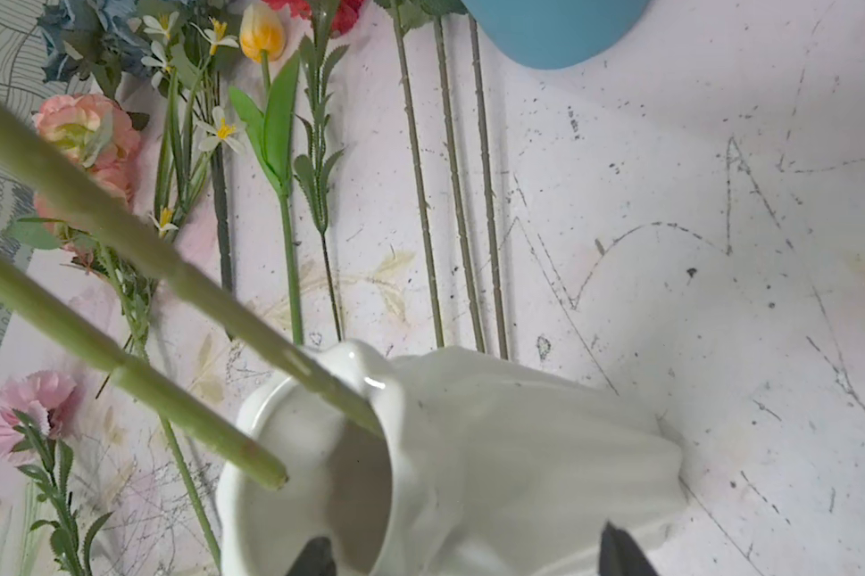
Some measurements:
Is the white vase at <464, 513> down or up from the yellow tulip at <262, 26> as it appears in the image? Down.
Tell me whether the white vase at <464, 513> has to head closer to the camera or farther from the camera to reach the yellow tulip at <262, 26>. Farther.
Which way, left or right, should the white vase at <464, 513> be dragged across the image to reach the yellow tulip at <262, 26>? Left.
